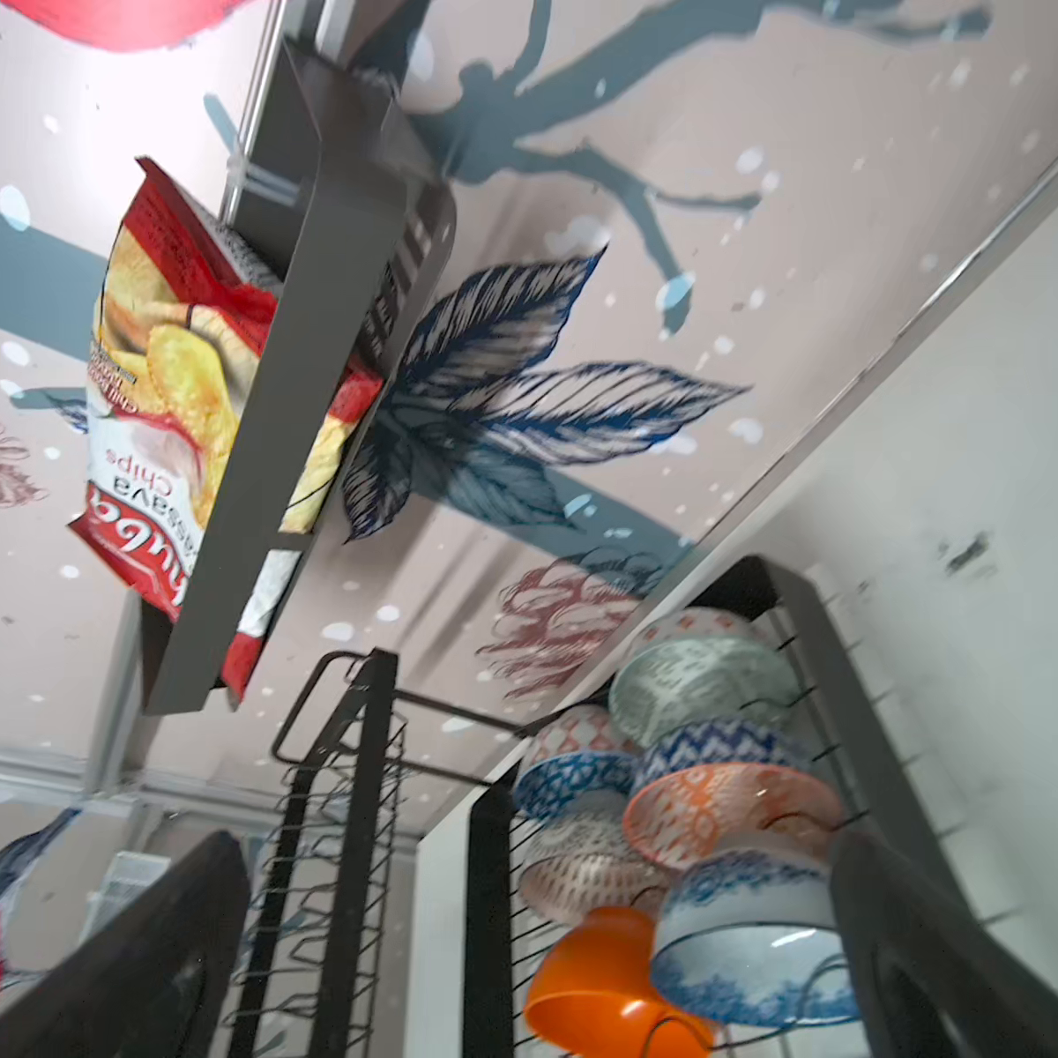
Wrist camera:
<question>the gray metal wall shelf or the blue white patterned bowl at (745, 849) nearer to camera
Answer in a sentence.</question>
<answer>Depth-wise, of the gray metal wall shelf and the blue white patterned bowl at (745, 849), the nearer is the gray metal wall shelf.</answer>
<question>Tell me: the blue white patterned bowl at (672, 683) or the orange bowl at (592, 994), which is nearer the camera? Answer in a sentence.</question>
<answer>Out of the blue white patterned bowl at (672, 683) and the orange bowl at (592, 994), closest to the camera is the orange bowl.</answer>
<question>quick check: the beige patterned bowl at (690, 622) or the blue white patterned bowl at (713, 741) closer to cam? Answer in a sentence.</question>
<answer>In the depth comparison of the beige patterned bowl at (690, 622) and the blue white patterned bowl at (713, 741), the closer one is the blue white patterned bowl.</answer>
